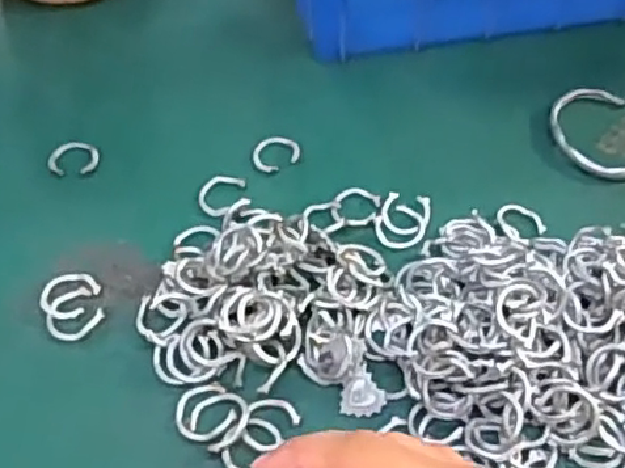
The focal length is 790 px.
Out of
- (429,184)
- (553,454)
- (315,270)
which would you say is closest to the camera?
(553,454)

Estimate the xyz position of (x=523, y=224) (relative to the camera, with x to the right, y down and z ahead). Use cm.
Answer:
(11.0, -0.5, 40.5)

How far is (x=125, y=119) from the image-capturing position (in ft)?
1.51

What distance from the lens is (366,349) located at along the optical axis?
36.4 cm

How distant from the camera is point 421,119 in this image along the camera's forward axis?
45.5 centimetres

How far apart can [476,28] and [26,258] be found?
0.939 ft

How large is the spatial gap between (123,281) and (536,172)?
0.741ft

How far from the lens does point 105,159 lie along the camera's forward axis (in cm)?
44.3

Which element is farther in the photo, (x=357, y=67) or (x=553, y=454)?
(x=357, y=67)

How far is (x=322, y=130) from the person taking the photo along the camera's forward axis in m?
0.45

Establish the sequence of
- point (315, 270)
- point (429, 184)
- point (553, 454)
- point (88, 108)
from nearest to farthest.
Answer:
1. point (553, 454)
2. point (315, 270)
3. point (429, 184)
4. point (88, 108)

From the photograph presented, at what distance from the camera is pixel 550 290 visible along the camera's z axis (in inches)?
13.70

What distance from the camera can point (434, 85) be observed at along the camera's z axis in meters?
0.47

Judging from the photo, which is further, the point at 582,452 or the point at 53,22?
the point at 53,22

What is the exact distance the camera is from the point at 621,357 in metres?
0.34

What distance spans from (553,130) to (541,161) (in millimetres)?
20

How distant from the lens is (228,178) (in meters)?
0.43

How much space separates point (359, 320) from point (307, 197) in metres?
0.08

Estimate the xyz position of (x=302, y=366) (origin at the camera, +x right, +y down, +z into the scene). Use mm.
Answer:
(-4, 59, 361)

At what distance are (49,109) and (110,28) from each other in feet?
0.25

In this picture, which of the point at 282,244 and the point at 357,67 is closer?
the point at 282,244

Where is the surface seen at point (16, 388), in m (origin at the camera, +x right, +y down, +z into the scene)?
(-0.131, 0.068, 0.367)

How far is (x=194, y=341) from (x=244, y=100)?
0.16 m
